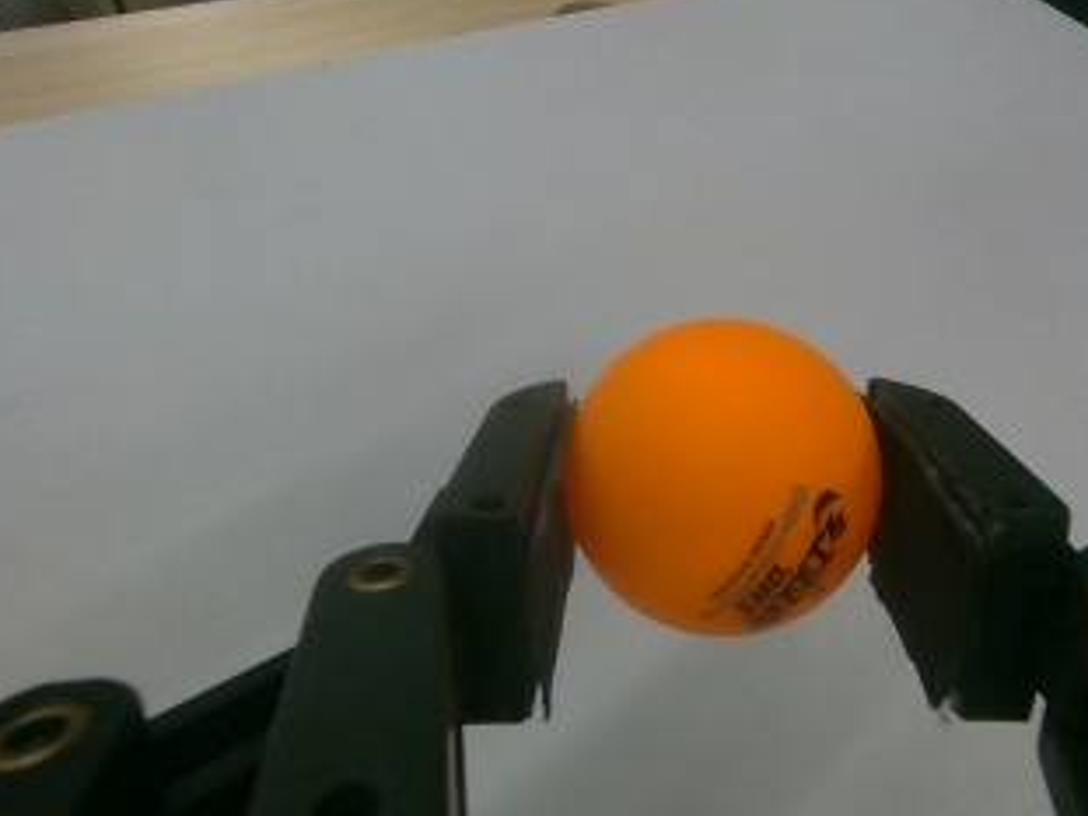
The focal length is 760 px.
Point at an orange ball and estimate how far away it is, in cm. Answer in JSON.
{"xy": [722, 453], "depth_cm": 6.9}
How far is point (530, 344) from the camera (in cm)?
22.9
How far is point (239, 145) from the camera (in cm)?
26.0
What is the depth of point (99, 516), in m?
0.18
